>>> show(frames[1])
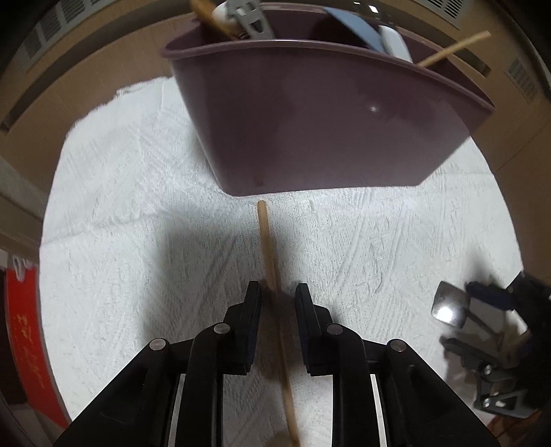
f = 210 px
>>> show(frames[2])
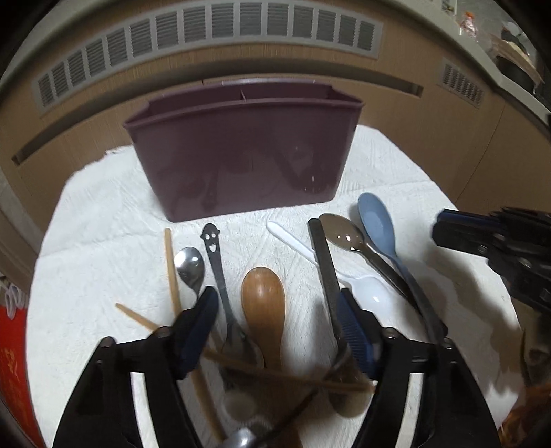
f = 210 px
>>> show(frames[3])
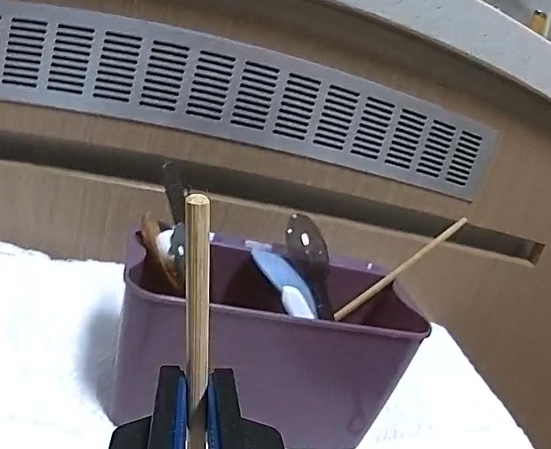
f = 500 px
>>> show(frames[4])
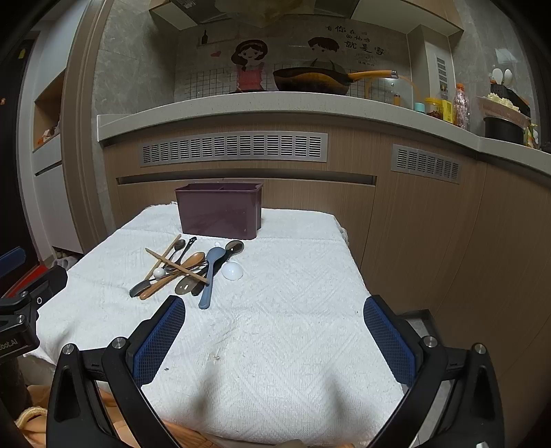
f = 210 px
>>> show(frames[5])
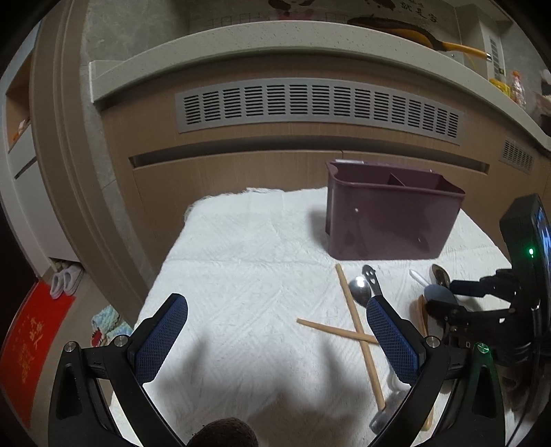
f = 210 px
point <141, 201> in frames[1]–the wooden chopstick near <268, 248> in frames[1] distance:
10 centimeters
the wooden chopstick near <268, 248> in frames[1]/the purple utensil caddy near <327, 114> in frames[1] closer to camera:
The purple utensil caddy
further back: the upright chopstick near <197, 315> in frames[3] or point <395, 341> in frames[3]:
Point <395, 341> in frames[3]
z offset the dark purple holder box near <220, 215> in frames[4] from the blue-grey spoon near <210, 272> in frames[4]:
11 centimeters
